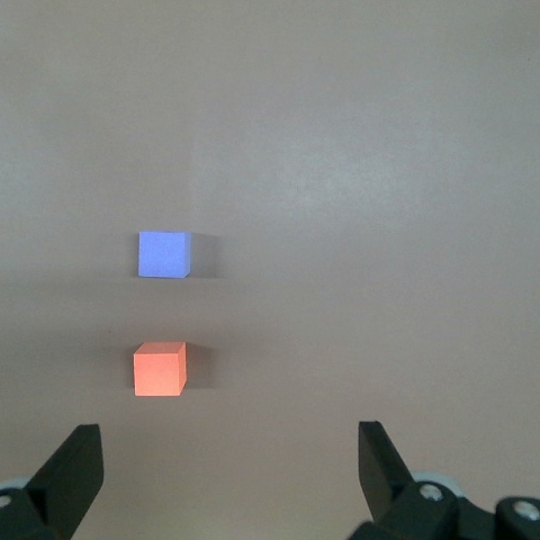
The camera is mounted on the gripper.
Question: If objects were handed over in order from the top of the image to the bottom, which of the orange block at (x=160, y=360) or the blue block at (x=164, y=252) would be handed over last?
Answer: The orange block.

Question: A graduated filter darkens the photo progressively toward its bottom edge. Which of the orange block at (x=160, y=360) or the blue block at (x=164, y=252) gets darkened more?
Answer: The orange block.

